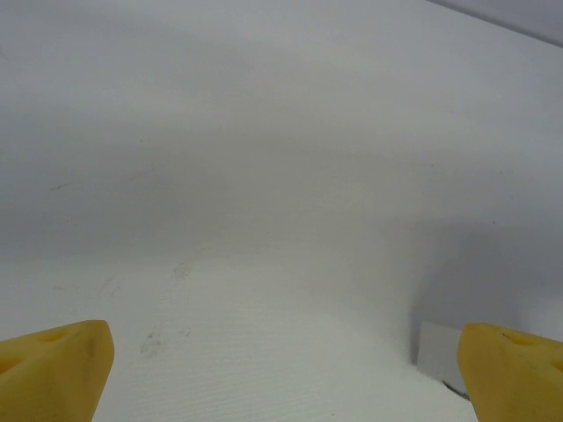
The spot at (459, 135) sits 16.3 inches from the camera.
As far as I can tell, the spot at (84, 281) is 8.8 inches from the camera.
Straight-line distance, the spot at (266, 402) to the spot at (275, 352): 1.3 inches.
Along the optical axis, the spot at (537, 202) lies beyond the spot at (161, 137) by 5.9 inches.
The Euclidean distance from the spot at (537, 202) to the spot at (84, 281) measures 19.6 inches.
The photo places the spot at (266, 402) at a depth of 9.4 inches.
